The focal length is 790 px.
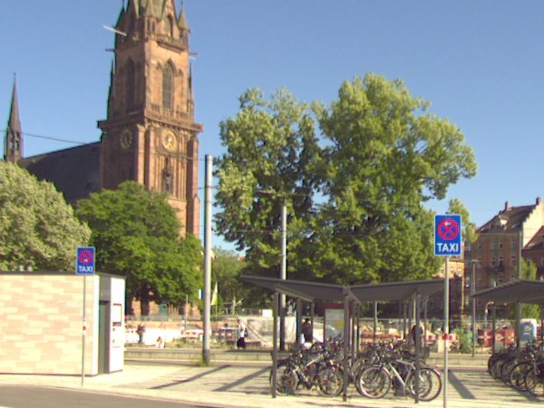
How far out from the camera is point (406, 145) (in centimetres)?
6335

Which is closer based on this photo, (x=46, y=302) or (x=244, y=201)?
(x=46, y=302)

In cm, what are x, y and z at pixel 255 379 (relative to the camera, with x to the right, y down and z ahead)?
(-46, 484, 2218)

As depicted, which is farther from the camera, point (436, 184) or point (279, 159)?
point (279, 159)

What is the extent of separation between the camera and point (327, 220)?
5817cm

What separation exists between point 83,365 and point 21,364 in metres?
1.81

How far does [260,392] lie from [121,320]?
7628 mm

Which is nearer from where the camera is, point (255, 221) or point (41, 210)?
point (255, 221)

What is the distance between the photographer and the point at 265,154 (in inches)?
2569

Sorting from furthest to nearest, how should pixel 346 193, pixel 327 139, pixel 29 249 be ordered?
1. pixel 29 249
2. pixel 327 139
3. pixel 346 193

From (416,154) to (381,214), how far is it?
28.8ft

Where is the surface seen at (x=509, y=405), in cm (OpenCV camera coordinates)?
(500, 410, 1626)

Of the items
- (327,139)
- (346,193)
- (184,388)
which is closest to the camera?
(184,388)

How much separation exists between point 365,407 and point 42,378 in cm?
1048

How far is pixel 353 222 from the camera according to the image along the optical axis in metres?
62.0

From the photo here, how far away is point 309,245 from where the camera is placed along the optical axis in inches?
2407

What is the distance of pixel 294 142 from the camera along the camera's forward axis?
68429 mm

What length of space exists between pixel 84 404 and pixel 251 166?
5033 cm

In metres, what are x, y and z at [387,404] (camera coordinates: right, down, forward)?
(2.42, 4.04, 16.18)

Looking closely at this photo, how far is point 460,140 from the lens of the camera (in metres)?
58.7

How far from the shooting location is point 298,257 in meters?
59.2

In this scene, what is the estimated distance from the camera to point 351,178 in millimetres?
59719

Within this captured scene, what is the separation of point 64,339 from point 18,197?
54488 mm
